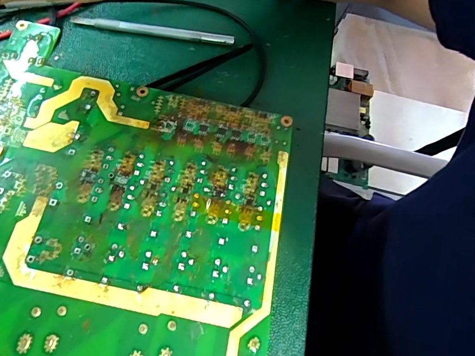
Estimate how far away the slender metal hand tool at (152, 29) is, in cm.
27.4
